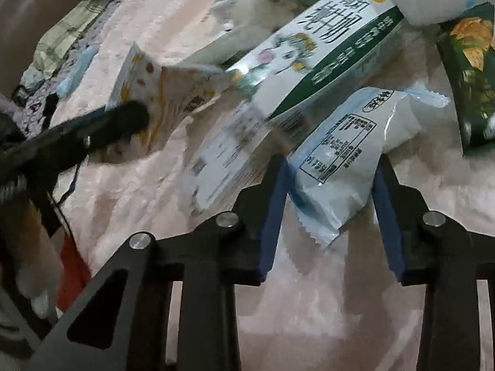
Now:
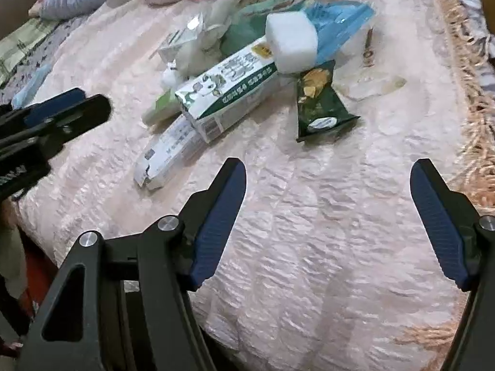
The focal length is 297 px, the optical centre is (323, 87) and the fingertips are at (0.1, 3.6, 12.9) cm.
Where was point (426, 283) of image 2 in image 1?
out of view
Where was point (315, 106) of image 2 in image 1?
[482, 85]
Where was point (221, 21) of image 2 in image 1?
out of view
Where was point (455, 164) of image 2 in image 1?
out of view
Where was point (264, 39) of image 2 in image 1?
out of view
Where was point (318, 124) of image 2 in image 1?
out of view
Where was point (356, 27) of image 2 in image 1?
out of view
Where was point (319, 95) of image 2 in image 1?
[485, 65]
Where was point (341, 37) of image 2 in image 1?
out of view
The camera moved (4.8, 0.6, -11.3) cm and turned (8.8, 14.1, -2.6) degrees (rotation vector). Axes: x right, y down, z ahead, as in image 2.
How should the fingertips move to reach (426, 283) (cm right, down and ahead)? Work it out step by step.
In image 1: out of view, so can't triangulate
Depth by eye ≈ 13.8 cm
Right of the camera ≈ 6.0 cm
Down from the camera ≈ 11.5 cm
From the fingertips = (right, down, depth) − fingertips = (6.0, 11.5, 13.8) − (0.1, 3.6, 12.9) = (5.9, 7.9, 0.9) cm
Would closing now pinch that exact spot? no
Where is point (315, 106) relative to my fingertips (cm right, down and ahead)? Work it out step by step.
In image 1: (482, 85)
Lens distortion: too large to triangulate
Depth by eye ≈ 24.3 cm
Right of the camera = (x − centre x) × depth ÷ focal length = (315 − 323) × 24.3 ÷ 297 = -0.7 cm
Down from the camera = (y − centre y) × depth ÷ focal length = (106 − 87) × 24.3 ÷ 297 = 1.6 cm
From the fingertips = (right, down, depth) − fingertips = (-0.7, 1.6, 24.3) − (0.1, 3.6, 12.9) = (-0.8, -2.0, 11.4) cm
Would closing now pinch that exact spot? no
